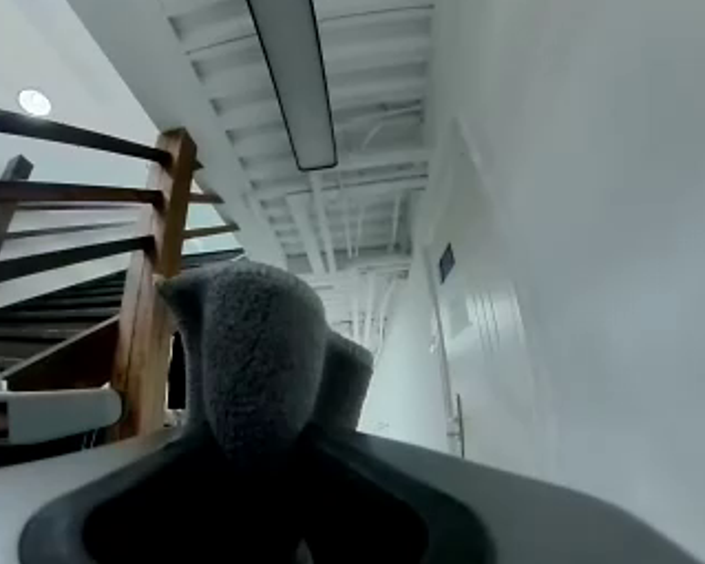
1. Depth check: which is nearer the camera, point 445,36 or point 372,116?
Of point 445,36 and point 372,116, the lower depth value goes to point 445,36.
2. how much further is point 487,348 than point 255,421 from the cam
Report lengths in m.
The difference in camera distance, point 487,348 minus point 255,421, is 1.26 metres.
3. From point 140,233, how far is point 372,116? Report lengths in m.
distance from point 140,233 to point 372,116 is roughly 1.41 metres
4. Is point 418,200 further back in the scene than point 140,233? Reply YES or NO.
YES
